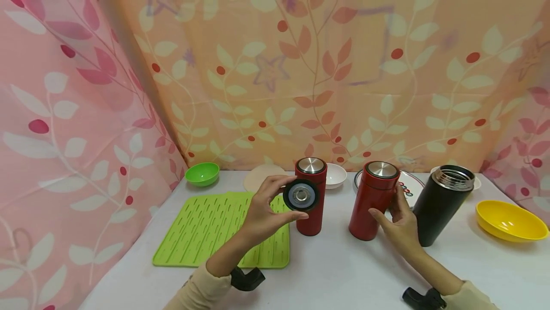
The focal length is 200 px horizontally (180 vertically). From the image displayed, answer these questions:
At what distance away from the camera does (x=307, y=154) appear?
67.8 centimetres

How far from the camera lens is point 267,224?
31.1cm

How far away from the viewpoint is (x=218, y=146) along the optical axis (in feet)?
2.296

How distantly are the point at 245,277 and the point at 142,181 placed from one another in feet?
1.311

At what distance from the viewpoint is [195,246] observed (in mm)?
495

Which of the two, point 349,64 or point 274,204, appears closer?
point 274,204

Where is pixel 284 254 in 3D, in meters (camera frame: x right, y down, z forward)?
(0.020, 0.255, 0.463)

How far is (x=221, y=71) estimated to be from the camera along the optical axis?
1.762 ft

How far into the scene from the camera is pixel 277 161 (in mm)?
731

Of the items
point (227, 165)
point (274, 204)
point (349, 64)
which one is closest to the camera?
point (274, 204)

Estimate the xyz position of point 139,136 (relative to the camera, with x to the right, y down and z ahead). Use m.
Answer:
(-0.360, -0.054, 0.532)

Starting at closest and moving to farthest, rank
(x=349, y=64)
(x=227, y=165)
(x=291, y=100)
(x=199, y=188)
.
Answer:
(x=349, y=64) → (x=291, y=100) → (x=199, y=188) → (x=227, y=165)

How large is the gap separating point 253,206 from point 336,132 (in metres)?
0.414

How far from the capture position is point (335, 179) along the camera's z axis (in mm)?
696

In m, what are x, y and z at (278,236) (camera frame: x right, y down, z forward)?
(0.007, 0.226, 0.505)

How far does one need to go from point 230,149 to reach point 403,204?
1.756ft

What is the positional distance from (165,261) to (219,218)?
15.9cm

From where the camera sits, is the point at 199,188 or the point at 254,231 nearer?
the point at 254,231

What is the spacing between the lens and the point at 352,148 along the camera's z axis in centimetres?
65.2

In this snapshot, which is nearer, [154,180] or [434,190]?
[434,190]

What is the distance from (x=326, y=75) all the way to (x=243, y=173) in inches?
17.40

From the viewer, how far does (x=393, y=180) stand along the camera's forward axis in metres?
0.371

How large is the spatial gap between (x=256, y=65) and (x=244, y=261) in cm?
52.6
